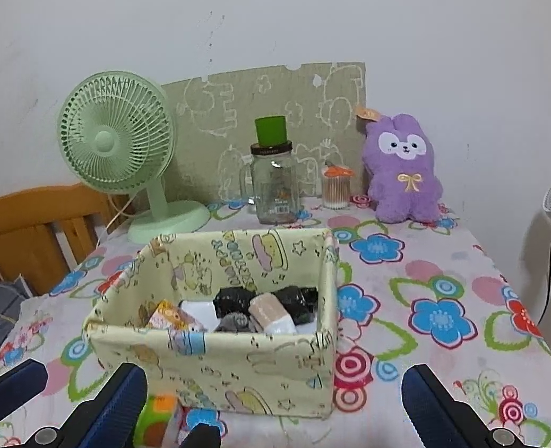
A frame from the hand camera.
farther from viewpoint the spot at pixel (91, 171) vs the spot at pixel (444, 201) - the spot at pixel (444, 201)
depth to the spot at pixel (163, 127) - 19 inches
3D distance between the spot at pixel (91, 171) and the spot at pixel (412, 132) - 23 inches
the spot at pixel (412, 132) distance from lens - 22 inches
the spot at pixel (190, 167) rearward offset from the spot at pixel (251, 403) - 19 inches
